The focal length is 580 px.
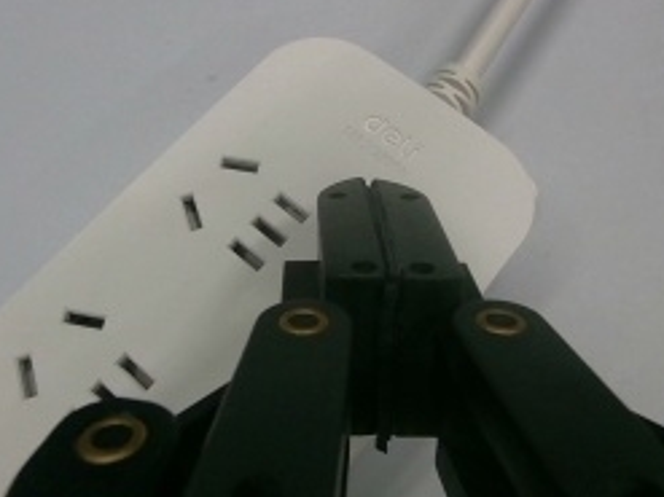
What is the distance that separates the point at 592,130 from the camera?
16.0cm

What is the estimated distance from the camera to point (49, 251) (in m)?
0.14

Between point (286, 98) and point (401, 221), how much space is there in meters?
0.05

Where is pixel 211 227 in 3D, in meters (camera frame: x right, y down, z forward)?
(-0.024, -0.004, 0.114)

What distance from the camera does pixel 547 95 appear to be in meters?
0.16

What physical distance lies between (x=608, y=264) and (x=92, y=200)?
13.2 centimetres

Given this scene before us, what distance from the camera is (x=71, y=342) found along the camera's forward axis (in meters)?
0.10

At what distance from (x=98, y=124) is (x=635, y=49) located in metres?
0.15

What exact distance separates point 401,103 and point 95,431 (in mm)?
91

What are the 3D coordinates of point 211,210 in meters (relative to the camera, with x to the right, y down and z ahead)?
(-0.024, -0.007, 0.115)

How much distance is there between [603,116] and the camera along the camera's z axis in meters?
0.16

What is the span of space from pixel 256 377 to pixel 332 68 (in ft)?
0.27

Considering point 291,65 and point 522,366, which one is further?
point 291,65

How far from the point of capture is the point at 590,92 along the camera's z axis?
164 millimetres

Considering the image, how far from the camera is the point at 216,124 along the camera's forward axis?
12.3 centimetres

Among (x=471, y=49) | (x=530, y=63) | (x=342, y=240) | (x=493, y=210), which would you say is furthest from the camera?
(x=530, y=63)

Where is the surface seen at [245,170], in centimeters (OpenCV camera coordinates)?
(-1.8, -1.6, 11.9)

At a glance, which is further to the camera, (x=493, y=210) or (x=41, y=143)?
(x=41, y=143)

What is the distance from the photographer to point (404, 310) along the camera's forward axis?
82 millimetres

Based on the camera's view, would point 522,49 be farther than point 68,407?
Yes

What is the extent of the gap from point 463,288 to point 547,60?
11.3 centimetres

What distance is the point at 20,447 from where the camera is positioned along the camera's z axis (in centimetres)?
9.9

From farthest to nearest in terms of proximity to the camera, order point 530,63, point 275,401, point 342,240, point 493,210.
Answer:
1. point 530,63
2. point 493,210
3. point 342,240
4. point 275,401
